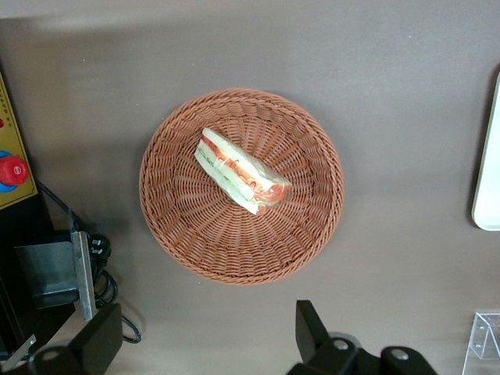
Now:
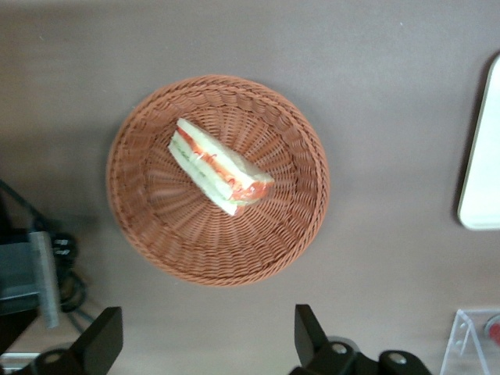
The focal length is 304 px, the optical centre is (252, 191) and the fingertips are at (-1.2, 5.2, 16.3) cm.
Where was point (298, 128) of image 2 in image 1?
[313, 135]
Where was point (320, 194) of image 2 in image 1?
[335, 196]
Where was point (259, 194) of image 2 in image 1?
[278, 196]
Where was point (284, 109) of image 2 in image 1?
[300, 118]
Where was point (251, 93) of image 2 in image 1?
[270, 104]
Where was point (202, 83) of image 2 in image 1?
[225, 96]
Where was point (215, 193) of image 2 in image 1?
[238, 195]
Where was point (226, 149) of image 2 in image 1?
[247, 155]
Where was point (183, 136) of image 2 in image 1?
[208, 144]
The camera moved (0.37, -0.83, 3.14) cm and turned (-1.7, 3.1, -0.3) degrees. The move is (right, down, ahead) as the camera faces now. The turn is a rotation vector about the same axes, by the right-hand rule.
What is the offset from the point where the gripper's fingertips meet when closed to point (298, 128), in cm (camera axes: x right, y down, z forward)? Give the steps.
Same point in image 1: (313, 135)
Lens distortion: small
With the camera's turn undone = (313, 135) rotated by (1.7, -3.1, 0.3) degrees = (297, 126)
Disparity in y = 126 − 128 = -2 px, too small to triangulate
Estimated depth ≈ 37.2 cm
Right of the camera = (x − centre x) × depth ÷ focal length = (298 − 252) × 37.2 ÷ 304 = 5.6 cm
Down from the camera = (y − centre y) × depth ÷ focal length = (128 − 191) × 37.2 ÷ 304 = -7.7 cm
Offset = (right, down, depth) − fingertips = (5.6, -7.7, 37.2) − (-1.2, 5.2, 16.3) = (6.8, -12.9, 20.9) cm
Between the fingers? no
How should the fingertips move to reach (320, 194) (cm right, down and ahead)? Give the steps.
Same point in image 1: (335, 196)
Lens distortion: small
With the camera's turn undone = (335, 196) rotated by (1.7, -3.1, 0.3) degrees = (318, 187)
Disparity in y = 187 − 194 = -7 px, too small to triangulate
Estimated depth ≈ 40.0 cm
Right of the camera = (x − centre x) × depth ÷ focal length = (320 − 252) × 40.0 ÷ 304 = 8.9 cm
Down from the camera = (y − centre y) × depth ÷ focal length = (194 − 191) × 40.0 ÷ 304 = 0.4 cm
Offset = (right, down, depth) − fingertips = (8.9, 0.4, 40.0) − (-1.2, 5.2, 16.3) = (10.1, -4.8, 23.7) cm
Between the fingers? no
